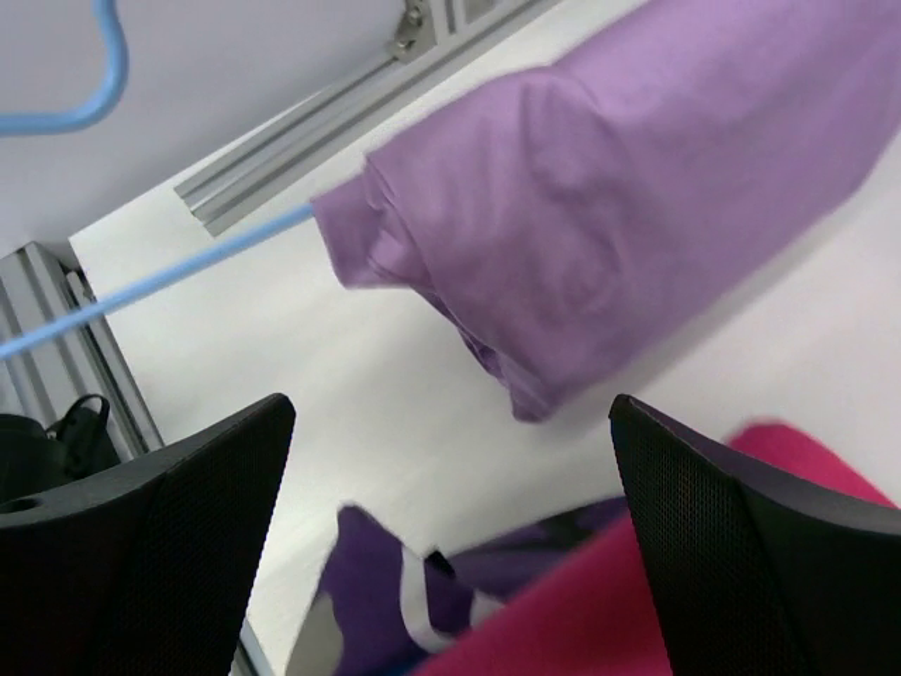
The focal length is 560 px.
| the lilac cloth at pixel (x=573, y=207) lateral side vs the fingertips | right |
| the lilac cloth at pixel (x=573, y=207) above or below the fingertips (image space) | above |
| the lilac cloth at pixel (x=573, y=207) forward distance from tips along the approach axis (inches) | 3.1 |
